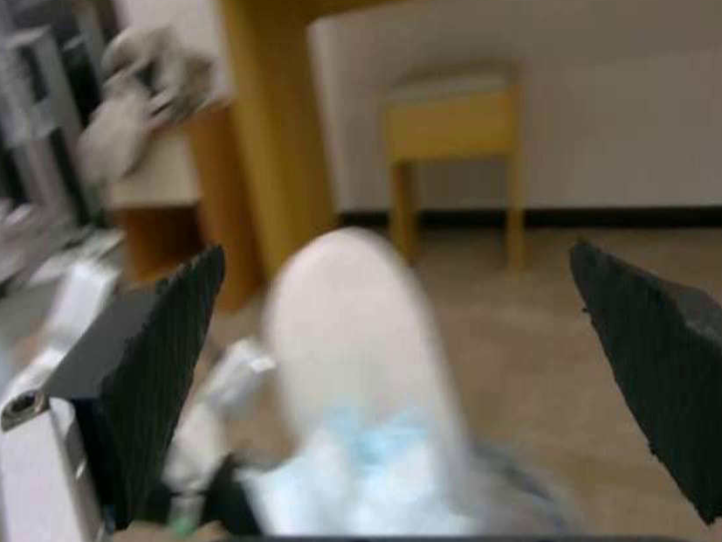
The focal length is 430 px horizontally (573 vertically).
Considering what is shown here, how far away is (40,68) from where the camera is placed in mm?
2230

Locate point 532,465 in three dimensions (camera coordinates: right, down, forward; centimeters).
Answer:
(28.1, 23.9, 69.4)

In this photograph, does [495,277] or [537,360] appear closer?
[537,360]

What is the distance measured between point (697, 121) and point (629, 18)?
0.883 ft

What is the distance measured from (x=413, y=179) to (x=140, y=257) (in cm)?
103.2

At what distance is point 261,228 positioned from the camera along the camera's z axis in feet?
4.04

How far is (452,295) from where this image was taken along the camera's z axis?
1.08m

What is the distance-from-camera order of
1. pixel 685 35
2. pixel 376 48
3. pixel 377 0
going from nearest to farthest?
pixel 685 35, pixel 377 0, pixel 376 48

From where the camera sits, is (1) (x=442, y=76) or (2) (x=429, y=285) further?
(1) (x=442, y=76)

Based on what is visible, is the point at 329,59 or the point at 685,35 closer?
the point at 685,35

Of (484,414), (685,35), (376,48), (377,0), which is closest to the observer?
(484,414)

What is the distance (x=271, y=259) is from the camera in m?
1.23

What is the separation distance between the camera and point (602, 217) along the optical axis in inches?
48.88

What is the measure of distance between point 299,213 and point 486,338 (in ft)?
2.15

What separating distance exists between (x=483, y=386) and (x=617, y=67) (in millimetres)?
807

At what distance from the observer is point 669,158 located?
1.15m

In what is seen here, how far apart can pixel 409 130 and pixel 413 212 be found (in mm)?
262

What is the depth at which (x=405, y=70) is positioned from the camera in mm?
1455

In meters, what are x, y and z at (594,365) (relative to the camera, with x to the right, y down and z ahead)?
(0.457, 0.139, 0.822)

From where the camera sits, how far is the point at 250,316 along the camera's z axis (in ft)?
3.80

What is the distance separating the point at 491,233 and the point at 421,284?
0.29 meters

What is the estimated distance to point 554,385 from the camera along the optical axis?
31.61 inches

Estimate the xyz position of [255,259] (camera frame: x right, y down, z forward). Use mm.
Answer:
(-346, -29, 1400)
